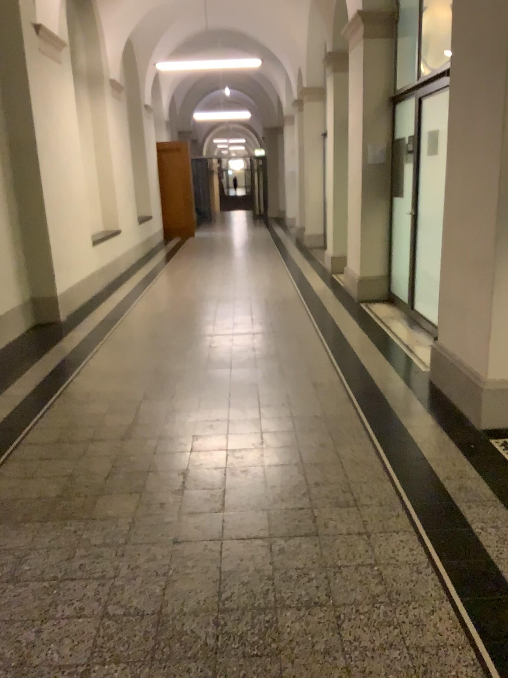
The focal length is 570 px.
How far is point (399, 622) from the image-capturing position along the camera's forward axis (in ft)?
6.21

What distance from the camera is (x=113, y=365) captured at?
15.2 feet

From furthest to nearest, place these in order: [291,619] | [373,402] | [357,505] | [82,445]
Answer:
1. [373,402]
2. [82,445]
3. [357,505]
4. [291,619]

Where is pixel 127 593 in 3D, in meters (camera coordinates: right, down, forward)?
(-0.47, 0.94, 2.08)

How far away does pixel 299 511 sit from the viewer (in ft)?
8.34

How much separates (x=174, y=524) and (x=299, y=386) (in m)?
1.74

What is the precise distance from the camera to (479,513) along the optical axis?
244 cm

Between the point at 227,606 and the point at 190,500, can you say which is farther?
the point at 190,500

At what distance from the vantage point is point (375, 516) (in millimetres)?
2479

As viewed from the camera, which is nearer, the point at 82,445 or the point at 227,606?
the point at 227,606

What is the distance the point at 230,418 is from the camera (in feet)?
11.6

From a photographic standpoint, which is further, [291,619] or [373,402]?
[373,402]

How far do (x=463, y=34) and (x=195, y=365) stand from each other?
2.87 metres

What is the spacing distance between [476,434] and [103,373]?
109 inches

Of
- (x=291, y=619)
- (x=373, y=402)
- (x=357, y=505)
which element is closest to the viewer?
(x=291, y=619)

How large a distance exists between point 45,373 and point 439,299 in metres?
2.99

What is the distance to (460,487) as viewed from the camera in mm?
2656

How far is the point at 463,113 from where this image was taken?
125 inches

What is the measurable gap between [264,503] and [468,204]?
2.09m

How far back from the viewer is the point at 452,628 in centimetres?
186

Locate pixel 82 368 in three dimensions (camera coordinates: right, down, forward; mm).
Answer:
(-1412, 254, 4625)

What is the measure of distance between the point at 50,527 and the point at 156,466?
642 millimetres

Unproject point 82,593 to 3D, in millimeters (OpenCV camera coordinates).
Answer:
(-636, 942, 2084)
